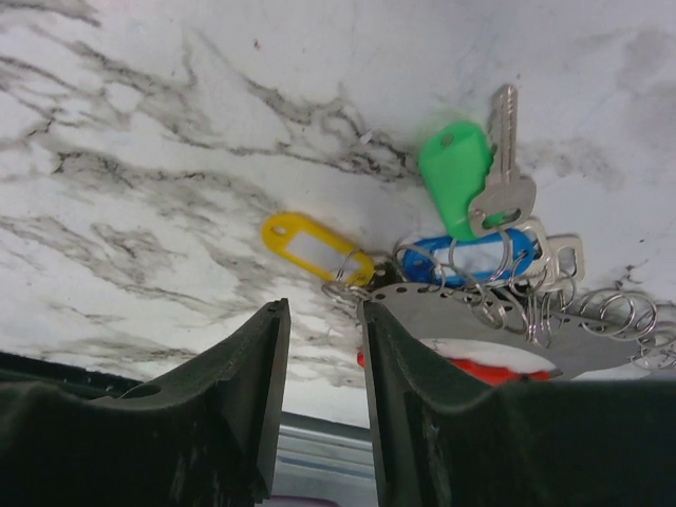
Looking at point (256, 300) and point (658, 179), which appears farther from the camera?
point (256, 300)

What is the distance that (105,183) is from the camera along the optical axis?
14.5 centimetres

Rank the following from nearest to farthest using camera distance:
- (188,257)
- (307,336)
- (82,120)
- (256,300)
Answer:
(82,120) → (188,257) → (256,300) → (307,336)

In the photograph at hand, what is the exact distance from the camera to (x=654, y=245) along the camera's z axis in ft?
0.53

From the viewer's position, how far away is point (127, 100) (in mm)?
123

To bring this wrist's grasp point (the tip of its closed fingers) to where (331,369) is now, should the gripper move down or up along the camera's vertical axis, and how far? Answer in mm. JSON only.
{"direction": "down", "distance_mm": 45}

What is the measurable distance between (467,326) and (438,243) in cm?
5.2

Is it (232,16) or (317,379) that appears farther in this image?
(317,379)

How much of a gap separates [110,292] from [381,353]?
0.15 meters

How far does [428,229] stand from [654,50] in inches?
3.30

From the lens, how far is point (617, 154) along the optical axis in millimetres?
133

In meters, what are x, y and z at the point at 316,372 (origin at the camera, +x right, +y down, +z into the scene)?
(-0.014, 0.067, 0.241)

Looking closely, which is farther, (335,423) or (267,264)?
(335,423)

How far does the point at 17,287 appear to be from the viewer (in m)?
0.19

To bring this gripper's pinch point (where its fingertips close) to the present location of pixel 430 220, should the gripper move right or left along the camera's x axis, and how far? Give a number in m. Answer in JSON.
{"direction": "right", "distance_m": 0.039}

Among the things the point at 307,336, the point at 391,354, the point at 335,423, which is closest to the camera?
the point at 391,354

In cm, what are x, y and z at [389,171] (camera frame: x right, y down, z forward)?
(1.6, -2.9, 14.0)

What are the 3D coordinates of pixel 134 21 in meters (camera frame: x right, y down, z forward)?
(-0.054, -0.062, 0.107)

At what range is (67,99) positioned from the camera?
123mm

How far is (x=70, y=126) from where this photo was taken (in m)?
0.13

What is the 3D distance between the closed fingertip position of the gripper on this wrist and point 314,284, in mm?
36

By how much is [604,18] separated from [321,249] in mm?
114

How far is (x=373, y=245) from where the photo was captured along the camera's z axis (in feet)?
0.54

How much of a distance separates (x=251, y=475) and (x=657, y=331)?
21.2 cm

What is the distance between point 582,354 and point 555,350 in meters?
0.02

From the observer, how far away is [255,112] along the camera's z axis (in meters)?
0.12

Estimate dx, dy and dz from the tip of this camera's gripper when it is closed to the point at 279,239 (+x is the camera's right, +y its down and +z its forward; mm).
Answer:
(-18, -26, 13)
